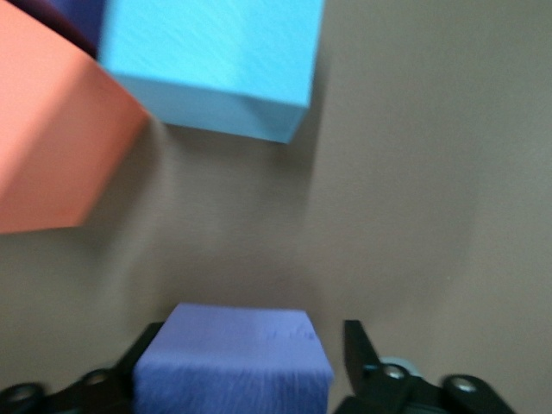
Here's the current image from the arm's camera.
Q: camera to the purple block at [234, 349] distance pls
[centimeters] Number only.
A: 11.0
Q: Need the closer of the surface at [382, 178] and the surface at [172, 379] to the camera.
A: surface at [172, 379]
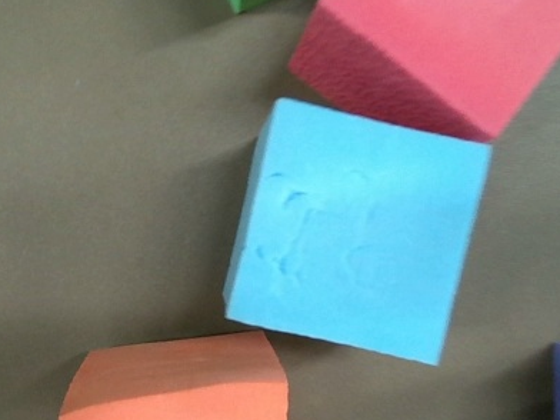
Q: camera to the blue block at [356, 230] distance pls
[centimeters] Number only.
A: 15.2
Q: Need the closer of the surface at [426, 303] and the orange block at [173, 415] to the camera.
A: orange block at [173, 415]
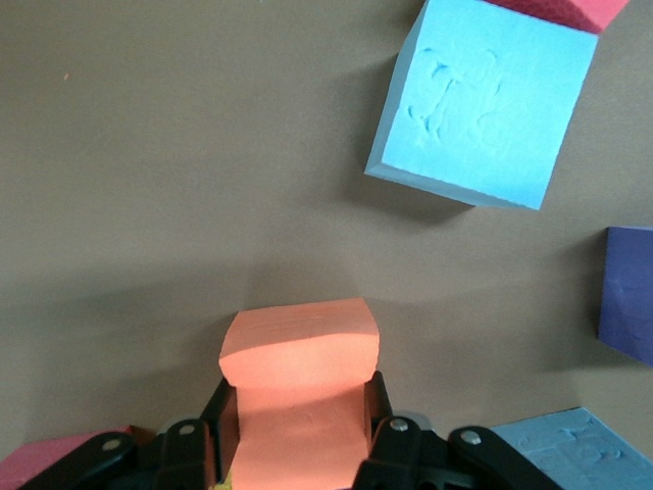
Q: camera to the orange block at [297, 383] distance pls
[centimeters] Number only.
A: 14.0
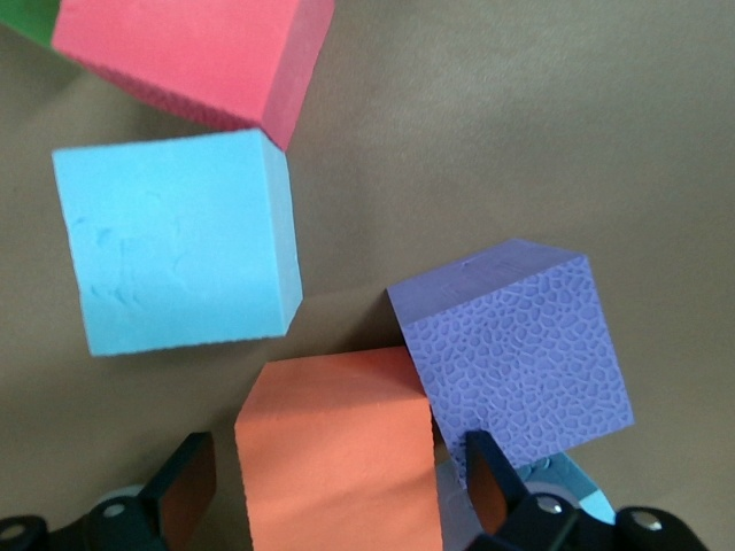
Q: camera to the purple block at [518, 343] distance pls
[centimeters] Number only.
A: 13.8
